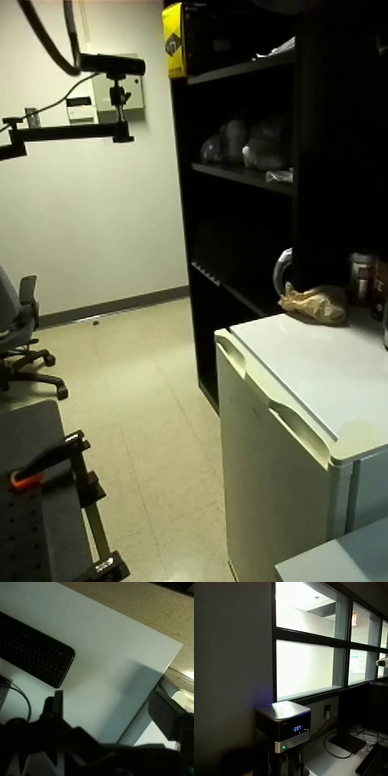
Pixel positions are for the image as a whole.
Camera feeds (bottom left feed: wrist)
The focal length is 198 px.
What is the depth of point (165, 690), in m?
0.581
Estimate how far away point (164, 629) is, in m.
1.315
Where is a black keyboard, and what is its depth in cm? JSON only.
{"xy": [19, 645], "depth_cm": 76.5}
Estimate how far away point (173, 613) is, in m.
1.282
